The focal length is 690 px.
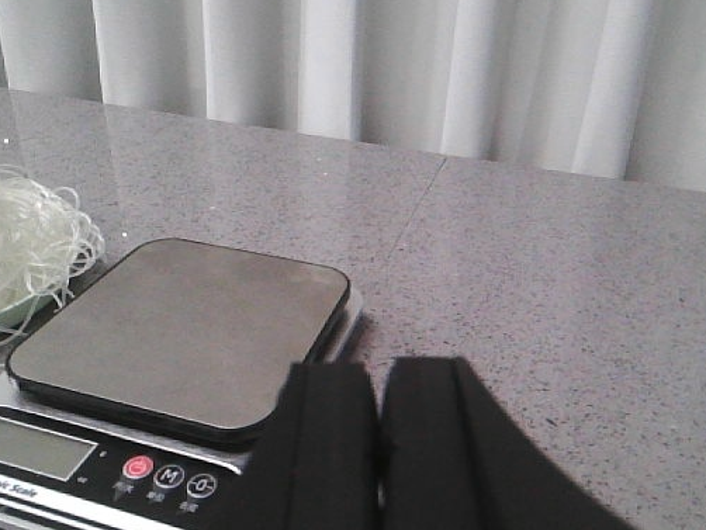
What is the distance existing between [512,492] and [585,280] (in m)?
0.439

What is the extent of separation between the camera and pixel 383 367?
1.296 ft

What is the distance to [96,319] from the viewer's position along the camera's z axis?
0.362 meters

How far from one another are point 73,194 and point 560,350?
0.401 m

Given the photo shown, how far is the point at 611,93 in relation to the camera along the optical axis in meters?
0.627

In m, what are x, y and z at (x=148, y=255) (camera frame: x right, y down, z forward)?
(-0.123, -0.006, 0.418)

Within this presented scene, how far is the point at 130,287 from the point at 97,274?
0.090m

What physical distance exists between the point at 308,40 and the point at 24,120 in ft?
1.014

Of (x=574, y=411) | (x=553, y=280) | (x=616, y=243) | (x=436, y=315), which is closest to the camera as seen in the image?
(x=574, y=411)

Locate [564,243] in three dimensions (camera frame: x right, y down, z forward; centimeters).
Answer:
(16.4, -1.6, 53.4)

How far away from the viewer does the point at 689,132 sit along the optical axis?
649 millimetres

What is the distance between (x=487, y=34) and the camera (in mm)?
638

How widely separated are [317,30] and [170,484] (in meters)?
0.508

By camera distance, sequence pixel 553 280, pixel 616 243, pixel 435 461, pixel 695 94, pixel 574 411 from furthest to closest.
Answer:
pixel 695 94 > pixel 616 243 > pixel 553 280 > pixel 574 411 > pixel 435 461

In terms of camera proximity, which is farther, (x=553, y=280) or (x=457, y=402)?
(x=553, y=280)

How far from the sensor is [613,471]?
13.23 inches

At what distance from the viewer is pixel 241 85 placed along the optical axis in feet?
2.412

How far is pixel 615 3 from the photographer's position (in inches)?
23.27

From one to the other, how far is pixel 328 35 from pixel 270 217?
229 millimetres

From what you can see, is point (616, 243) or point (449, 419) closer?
point (449, 419)

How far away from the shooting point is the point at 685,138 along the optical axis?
0.652 m

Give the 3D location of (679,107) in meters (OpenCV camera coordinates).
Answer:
(0.307, -0.148, 0.642)

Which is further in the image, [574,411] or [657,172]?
[657,172]
